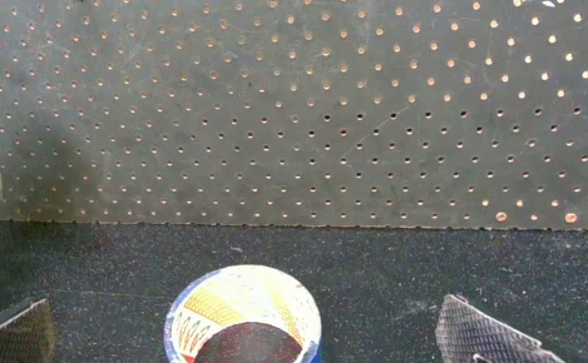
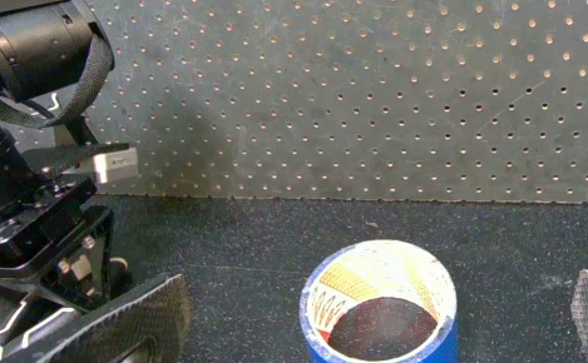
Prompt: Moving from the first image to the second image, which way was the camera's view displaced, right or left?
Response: Left

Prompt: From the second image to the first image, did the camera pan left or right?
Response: Right

